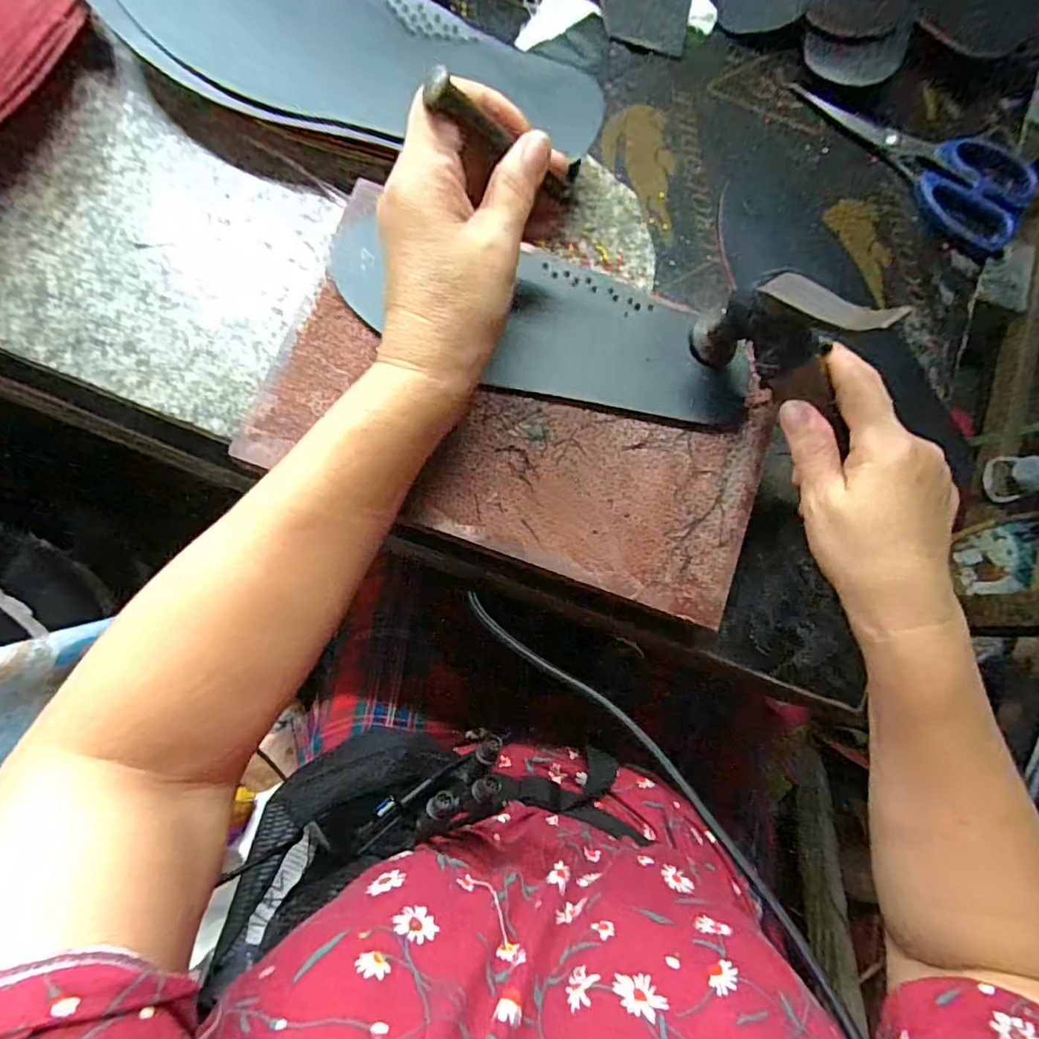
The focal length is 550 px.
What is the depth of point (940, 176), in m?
0.40
